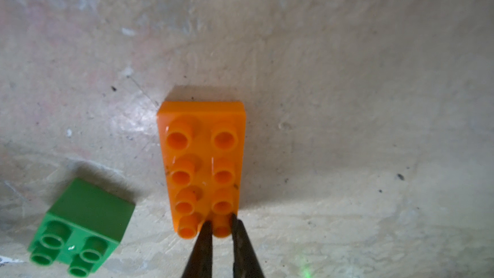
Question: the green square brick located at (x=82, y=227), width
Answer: 3.2 centimetres.

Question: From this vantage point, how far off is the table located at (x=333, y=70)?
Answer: 7.1 centimetres.

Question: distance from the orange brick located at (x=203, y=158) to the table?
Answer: 5.8 centimetres.

